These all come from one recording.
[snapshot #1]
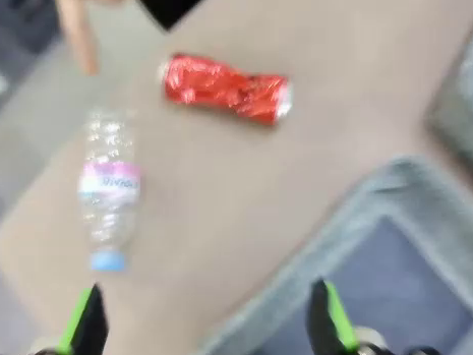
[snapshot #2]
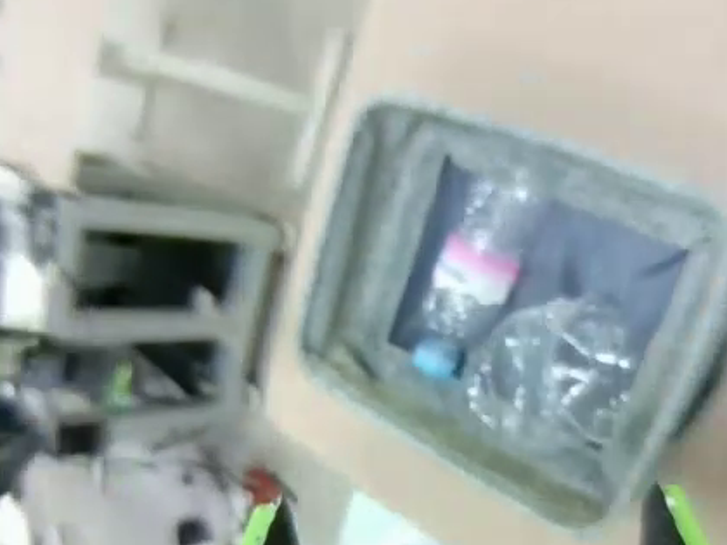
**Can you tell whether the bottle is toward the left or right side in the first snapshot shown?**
Left

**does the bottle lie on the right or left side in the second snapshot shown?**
Right

